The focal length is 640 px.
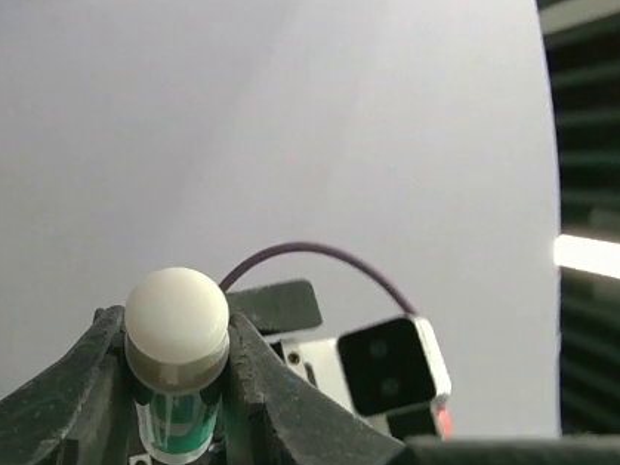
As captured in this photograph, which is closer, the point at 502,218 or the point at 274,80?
the point at 274,80

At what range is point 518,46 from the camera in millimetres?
872

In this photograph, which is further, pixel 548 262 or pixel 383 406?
pixel 548 262

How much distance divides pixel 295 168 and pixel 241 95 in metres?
0.11

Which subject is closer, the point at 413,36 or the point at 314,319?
the point at 314,319

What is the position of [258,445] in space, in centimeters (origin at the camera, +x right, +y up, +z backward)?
(-0.6, -2.4, -7.3)

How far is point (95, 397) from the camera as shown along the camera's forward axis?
0.303ft

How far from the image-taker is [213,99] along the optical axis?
78.3 centimetres

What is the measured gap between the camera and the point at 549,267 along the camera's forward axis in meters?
0.92

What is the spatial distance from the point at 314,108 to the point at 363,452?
2.490 ft

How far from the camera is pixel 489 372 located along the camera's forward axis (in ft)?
2.98

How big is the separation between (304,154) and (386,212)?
130 millimetres

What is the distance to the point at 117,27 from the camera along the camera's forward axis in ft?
2.46

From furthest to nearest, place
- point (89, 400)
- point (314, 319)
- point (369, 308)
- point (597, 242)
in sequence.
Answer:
1. point (597, 242)
2. point (369, 308)
3. point (314, 319)
4. point (89, 400)

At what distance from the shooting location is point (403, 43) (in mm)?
833

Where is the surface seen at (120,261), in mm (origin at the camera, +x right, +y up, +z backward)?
(-236, -36, -774)

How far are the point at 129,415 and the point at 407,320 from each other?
205mm

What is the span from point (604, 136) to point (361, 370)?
2.66 meters

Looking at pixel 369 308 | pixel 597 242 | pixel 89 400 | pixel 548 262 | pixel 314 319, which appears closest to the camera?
pixel 89 400

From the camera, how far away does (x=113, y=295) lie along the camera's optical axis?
77.6 cm

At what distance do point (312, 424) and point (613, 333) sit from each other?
306.5cm

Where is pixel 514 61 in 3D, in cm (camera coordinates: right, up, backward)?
(25.1, 21.6, -87.3)

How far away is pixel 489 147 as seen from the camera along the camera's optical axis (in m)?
0.88
